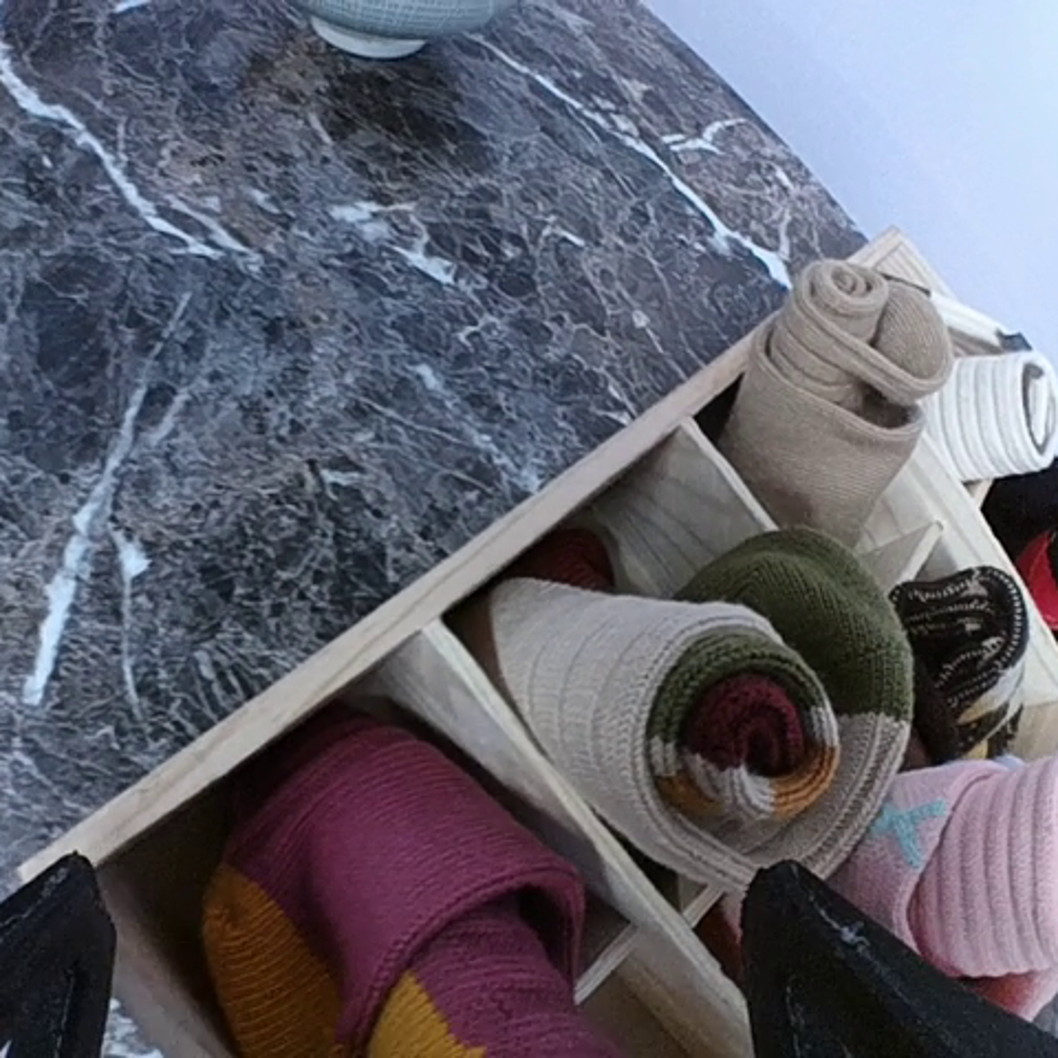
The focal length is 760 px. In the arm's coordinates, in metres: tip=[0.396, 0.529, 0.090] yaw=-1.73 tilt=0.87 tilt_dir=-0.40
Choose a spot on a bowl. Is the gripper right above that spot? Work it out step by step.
Bowl: pixel (360, 27)
Spot straight below the gripper: (433, 913)
Error right in the picture: about -0.014 m
Error up in the picture: about 0.257 m
Picture right, in the arm's axes = (cos(yaw), sin(yaw)) = (cos(-1.73), sin(-1.73)) = (-0.159, -0.987)
Picture up, in the arm's axes = (-sin(yaw), cos(yaw)) = (0.987, -0.159)
Move = error right * picture right + error up * picture up = -0.014 * (-0.159, -0.987) + 0.257 * (0.987, -0.159) = (0.256, -0.027) m
New position = tip + move = (0.396, 0.529) + (0.256, -0.027) = (0.652, 0.502) m
Distance to move = sqrt(0.256^2 + (-0.027)^2) = 0.257 m
Lined up (within 0.02 m)? 0.257 >= 0.02, so no
